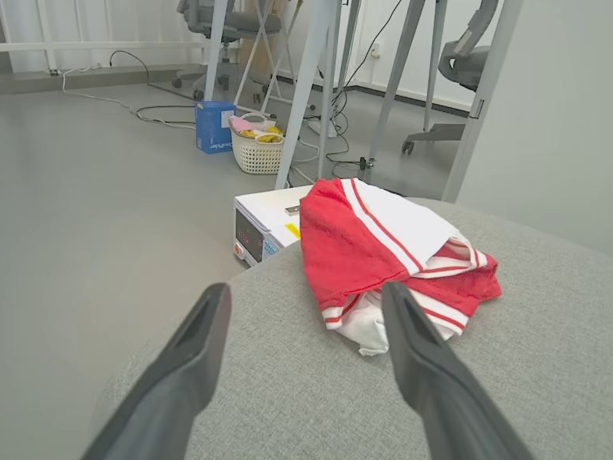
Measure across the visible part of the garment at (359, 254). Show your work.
Physical size ≈ 17.7 cm
Opposite edges: (299, 209), (462, 331)
Size in pixels = √((462 − 299)² + (331 − 209)²) = 204 px
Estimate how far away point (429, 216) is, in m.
0.315
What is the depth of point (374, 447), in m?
0.224
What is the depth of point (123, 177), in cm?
144.5
